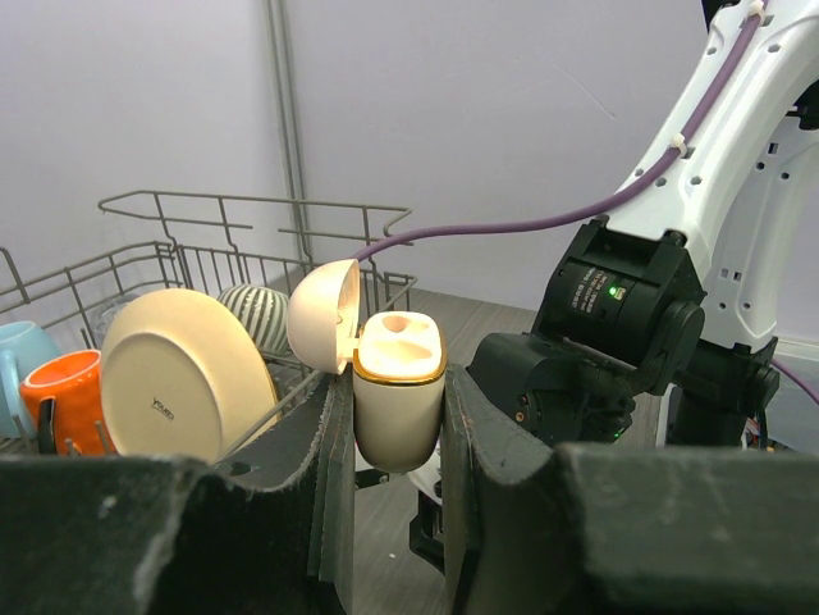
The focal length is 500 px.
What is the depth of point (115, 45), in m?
0.67
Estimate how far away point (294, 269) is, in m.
1.04
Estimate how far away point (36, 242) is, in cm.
62.1
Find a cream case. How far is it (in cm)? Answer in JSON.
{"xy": [397, 352], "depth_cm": 12.1}
